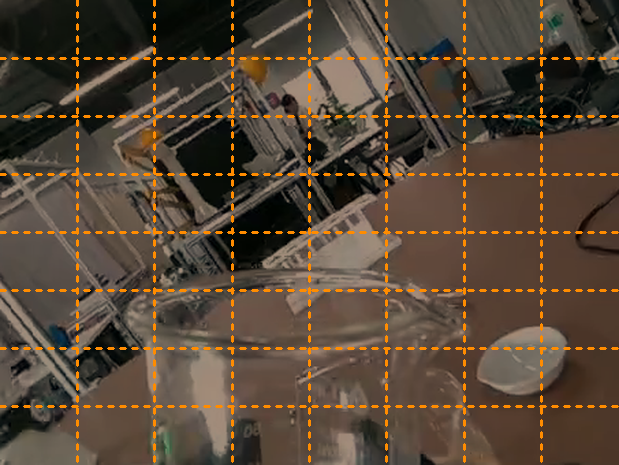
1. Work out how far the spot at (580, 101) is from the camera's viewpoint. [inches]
37.9
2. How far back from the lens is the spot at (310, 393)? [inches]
4.5
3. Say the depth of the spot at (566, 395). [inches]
13.9
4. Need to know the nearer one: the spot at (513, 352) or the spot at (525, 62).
spot at (513, 352)
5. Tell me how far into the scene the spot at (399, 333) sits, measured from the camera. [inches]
4.7
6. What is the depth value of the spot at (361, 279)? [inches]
6.9
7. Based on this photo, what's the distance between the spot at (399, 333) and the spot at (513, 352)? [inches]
12.5
